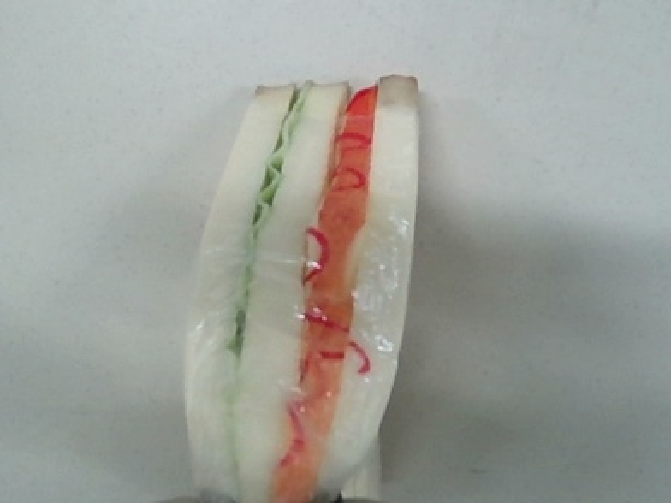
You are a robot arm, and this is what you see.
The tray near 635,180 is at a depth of twenty centimetres.
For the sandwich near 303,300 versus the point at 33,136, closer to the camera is the sandwich near 303,300.
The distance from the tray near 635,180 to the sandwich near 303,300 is twelve centimetres.
